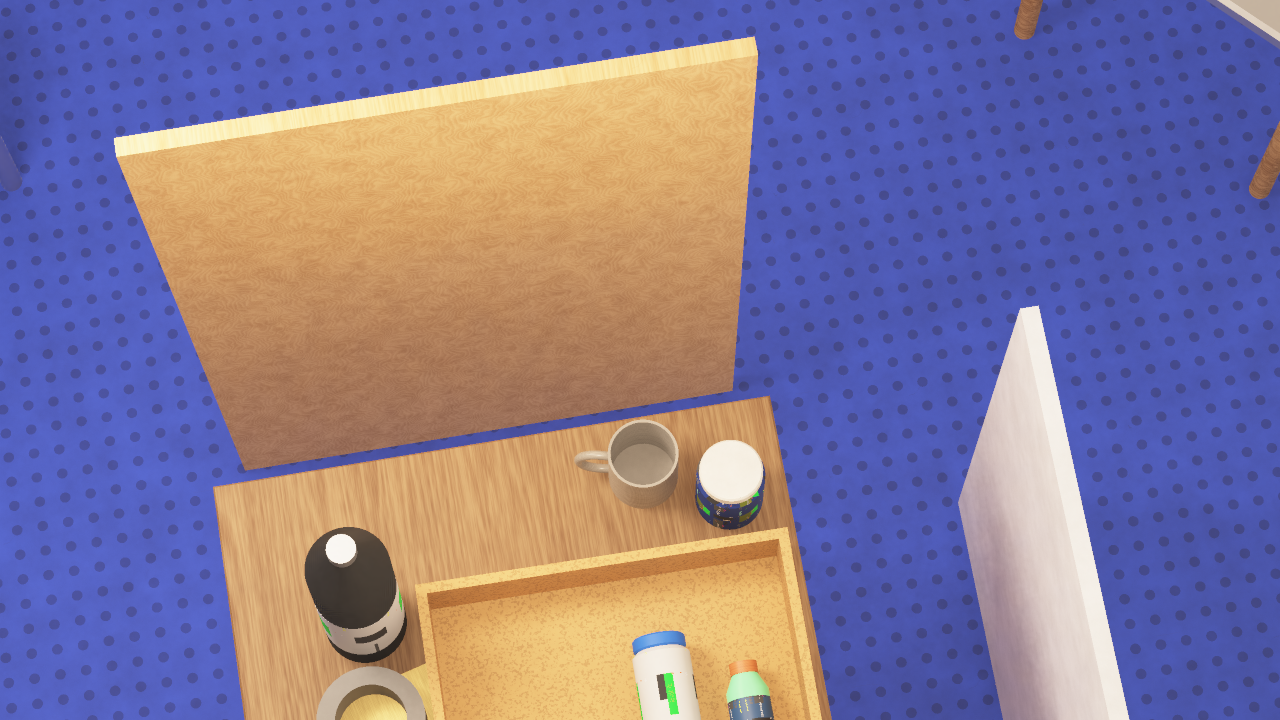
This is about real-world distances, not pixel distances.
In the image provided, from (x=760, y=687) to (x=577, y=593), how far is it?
0.229 meters

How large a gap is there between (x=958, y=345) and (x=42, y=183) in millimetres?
1229

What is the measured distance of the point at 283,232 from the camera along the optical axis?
3565mm

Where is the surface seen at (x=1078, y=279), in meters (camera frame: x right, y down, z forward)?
(0.575, -0.106, 4.419)

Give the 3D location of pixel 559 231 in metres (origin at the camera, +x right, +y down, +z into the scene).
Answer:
(-0.089, -0.141, 3.704)

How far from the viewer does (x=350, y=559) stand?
332.8 centimetres

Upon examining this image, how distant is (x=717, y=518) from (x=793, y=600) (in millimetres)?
131

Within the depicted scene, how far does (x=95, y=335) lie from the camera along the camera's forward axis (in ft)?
14.433

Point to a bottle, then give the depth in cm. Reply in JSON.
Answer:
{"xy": [356, 594], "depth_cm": 337.8}

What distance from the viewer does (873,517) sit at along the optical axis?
4.319 meters

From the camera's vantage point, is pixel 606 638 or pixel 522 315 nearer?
pixel 606 638

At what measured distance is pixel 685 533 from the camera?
3657 mm

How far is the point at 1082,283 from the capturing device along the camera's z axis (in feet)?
14.493

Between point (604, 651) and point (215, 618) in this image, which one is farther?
point (215, 618)

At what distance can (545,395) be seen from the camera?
425.6 cm

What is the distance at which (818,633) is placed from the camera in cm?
427.2

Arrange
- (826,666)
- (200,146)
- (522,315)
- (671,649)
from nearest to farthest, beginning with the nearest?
(200,146), (671,649), (522,315), (826,666)

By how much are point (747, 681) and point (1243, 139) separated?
1.313 m
